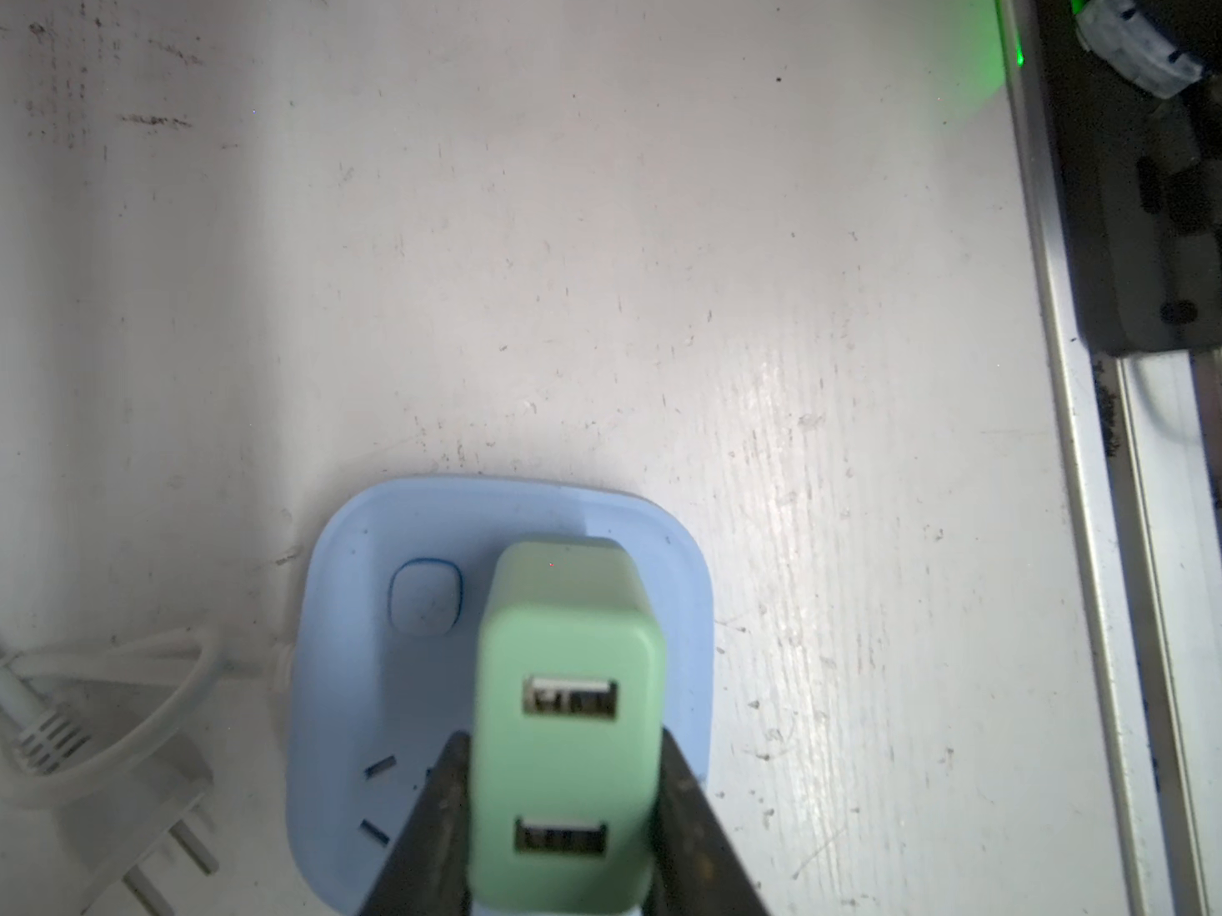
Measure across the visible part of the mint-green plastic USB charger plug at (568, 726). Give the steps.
Actual size ≈ 2.5 cm
Edge pixels: (474, 720), (661, 732)
Size in pixels = √((661 − 474)² + (732 − 720)²) = 187 px
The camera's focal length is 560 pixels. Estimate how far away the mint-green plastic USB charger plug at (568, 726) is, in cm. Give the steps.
Depth = focal length × actual size / size in pixels = 560 × 2.5 / 187 = 7.5 cm
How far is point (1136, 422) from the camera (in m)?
0.167
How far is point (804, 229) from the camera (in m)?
0.168
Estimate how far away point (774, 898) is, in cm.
15.8
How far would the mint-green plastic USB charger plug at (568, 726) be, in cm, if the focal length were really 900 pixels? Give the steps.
Depth = focal length × actual size / size in pixels = 900 × 2.5 / 187 = 12.0 cm
